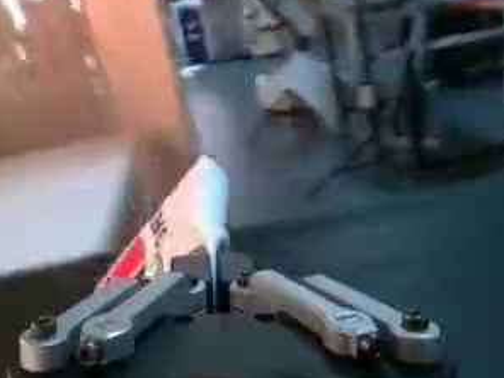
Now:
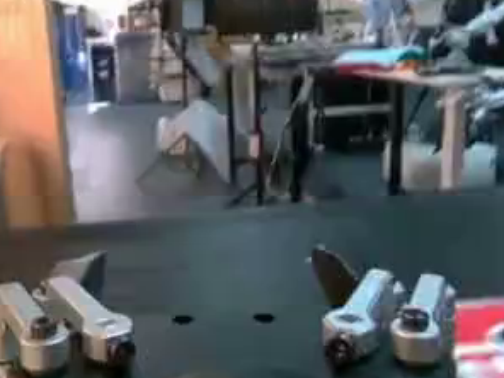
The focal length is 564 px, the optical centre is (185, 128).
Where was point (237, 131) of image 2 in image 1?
[343, 79]
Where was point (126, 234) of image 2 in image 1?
[291, 236]
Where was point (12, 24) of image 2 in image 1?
[125, 22]
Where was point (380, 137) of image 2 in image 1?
[499, 62]
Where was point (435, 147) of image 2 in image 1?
out of view
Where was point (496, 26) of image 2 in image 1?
out of view
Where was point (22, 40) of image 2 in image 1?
[138, 36]
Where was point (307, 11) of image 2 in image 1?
out of view
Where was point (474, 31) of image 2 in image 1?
out of view
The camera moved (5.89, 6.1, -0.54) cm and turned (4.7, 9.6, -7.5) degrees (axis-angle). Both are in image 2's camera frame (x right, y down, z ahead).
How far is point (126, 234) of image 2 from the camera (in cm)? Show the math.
Same point in image 1: (291, 236)
Lens distortion: small
With the camera's turn undone = (291, 236) rotated by (-4.7, -9.6, 7.5) degrees = (179, 290)
Shift in y = 290 − 234 = 56 px
Pixels from centre = 290 − 128 = 162 px
Depth = (focal length × move down − pixels from centre × move ahead) / shift = (564 × 6.1 − 162 × (-0.54)) / 56 = (3440.4 − (-87.48)) / 56 = 3527.88 / 56 = 63.0 cm
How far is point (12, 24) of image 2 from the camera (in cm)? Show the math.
Same point in image 1: (125, 22)
Lens distortion: small
With the camera's turn undone = (125, 22) rotated by (-4.7, -9.6, 7.5) degrees = (40, 53)
Shift in y = 53 − 24 = 29 px
Pixels from centre = 53 − 128 = -75 px
Depth = (focal length × move down − pixels from centre × move ahead) / shift = (564 × 6.1 − (-75) × (-0.54)) / 29 = (3440.4 − 40.5) / 29 = 3399.9 / 29 = 117.2 cm
